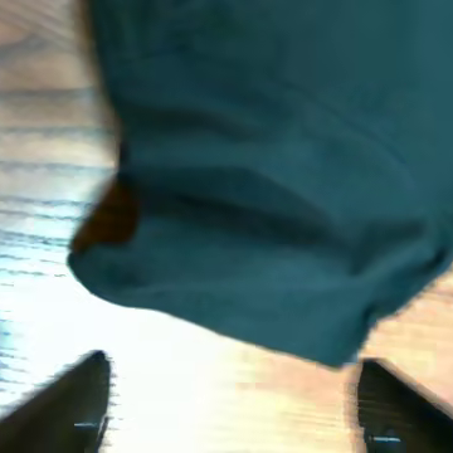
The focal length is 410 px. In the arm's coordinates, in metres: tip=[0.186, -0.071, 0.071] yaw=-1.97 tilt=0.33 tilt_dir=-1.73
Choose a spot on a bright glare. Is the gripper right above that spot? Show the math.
Bright glare: pixel (22, 330)
Spot straight below the gripper: (171, 238)
Offset right in the image ≈ -0.063 m
Offset up in the image ≈ -0.034 m
Image right, in the arm's axes = (cos(yaw), sin(yaw)) = (cos(-1.97), sin(-1.97)) = (-0.389, -0.921)
Image up, in the arm's axes = (-sin(yaw), cos(yaw)) = (0.921, -0.389)
Move = offset right × image right + offset up × image up = -0.063 × (-0.389, -0.921) + (-0.034) × (0.921, -0.389) = (-0.007, 0.071) m
Goal = tip + move = (0.186, -0.071) + (-0.007, 0.071) = (0.179, 0.000) m
Length of the move = √((-0.007)² + 0.071²) = 0.071 m
Lined up (within 0.02 m)? 0.071 ≥ 0.02, so no
